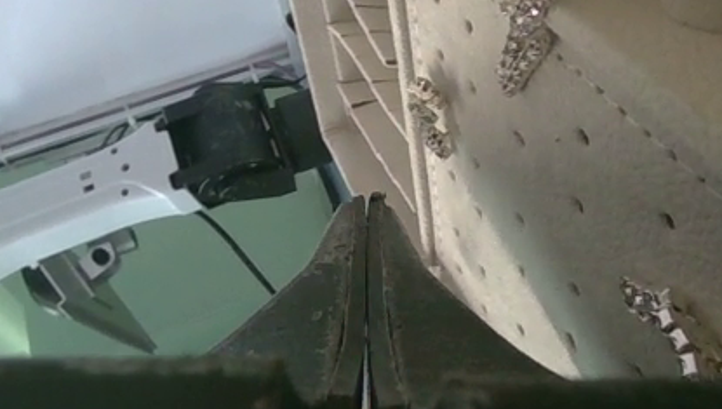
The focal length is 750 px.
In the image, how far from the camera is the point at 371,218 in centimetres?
13.2

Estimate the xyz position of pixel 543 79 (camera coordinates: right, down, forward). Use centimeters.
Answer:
(2.4, -1.7, 9.8)

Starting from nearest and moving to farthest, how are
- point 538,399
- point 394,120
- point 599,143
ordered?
point 538,399
point 599,143
point 394,120

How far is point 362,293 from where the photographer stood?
0.099 metres

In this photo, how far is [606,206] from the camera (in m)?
0.093

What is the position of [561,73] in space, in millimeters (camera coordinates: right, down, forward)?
(25, -16, 93)

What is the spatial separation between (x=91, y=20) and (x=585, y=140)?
0.816 meters

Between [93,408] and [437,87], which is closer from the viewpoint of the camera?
[93,408]

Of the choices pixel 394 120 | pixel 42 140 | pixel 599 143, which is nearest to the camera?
pixel 599 143

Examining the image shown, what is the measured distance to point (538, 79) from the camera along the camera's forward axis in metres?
0.100

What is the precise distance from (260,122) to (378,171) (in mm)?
363

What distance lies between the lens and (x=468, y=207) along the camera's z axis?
150 mm

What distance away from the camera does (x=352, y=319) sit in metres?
0.090

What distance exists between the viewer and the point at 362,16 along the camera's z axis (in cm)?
16.7

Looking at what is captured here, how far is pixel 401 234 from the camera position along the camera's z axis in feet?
0.407

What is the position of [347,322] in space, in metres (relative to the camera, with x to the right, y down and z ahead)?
(-0.002, 0.013, 0.089)

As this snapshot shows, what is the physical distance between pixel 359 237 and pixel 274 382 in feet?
0.283

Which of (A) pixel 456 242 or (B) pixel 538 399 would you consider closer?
(B) pixel 538 399

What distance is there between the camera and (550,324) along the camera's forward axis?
0.416ft

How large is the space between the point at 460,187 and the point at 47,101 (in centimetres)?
85.2

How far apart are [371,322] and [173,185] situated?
0.485 m

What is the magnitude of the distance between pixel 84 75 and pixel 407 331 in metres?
0.880

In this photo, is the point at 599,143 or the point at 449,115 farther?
the point at 449,115
